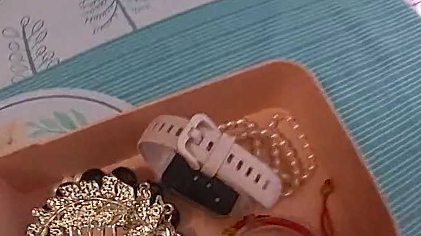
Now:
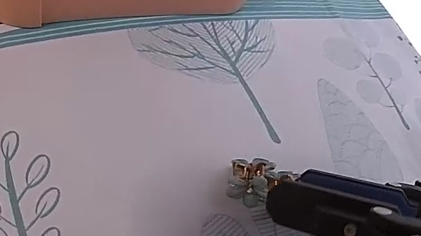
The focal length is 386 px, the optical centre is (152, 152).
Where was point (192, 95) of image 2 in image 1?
out of view
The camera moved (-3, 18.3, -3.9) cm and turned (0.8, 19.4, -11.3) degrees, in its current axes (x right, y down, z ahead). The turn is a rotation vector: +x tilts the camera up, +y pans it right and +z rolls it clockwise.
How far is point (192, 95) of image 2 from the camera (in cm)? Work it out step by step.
Match in image 1: out of view, so can't triangulate
Depth: about 19.3 cm
